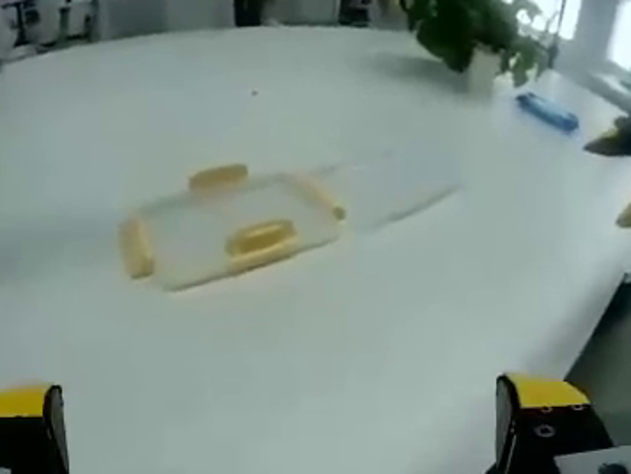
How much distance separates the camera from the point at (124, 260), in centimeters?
28.9 cm.
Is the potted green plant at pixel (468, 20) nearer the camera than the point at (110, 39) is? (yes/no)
Yes.
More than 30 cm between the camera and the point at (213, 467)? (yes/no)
No.
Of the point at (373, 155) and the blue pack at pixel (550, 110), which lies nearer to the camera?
The point at (373, 155).
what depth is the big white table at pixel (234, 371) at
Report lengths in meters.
0.235 m.
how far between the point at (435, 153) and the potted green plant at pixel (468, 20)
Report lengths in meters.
0.438 m.
